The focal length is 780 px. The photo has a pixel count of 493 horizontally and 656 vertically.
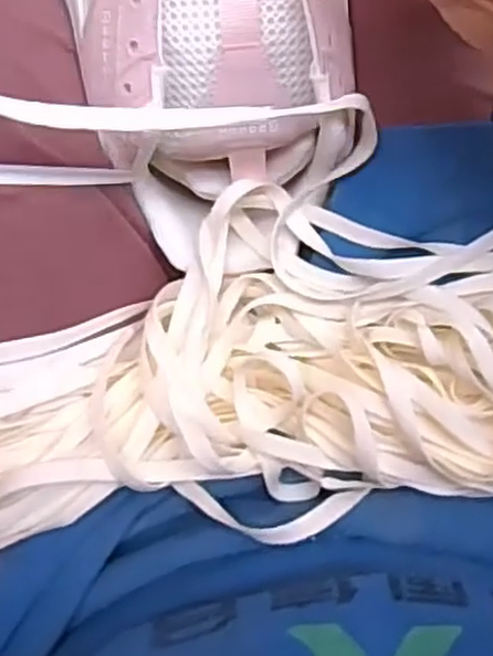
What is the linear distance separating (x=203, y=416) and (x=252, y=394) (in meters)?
0.027

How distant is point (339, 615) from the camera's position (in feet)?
0.920

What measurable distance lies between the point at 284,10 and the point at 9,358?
174 millimetres

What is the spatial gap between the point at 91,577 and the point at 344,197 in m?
0.183

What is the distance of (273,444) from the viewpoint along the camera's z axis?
0.340 metres

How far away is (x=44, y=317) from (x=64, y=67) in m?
0.101

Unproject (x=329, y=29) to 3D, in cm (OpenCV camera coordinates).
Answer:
(3.1, -11.3, 27.8)

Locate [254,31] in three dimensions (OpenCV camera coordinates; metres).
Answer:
(0.003, -0.113, 0.284)

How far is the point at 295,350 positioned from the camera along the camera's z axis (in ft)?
1.172

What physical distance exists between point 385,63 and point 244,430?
6.46 inches

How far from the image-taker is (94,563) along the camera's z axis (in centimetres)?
33.7

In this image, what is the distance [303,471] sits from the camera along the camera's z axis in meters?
0.344

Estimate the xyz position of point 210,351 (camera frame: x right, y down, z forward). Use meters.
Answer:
(-0.015, 0.008, 0.344)

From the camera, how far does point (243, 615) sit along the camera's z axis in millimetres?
288

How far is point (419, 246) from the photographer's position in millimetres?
318

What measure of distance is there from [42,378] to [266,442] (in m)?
0.095

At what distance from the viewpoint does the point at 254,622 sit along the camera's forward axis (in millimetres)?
283

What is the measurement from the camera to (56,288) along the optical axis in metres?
0.326
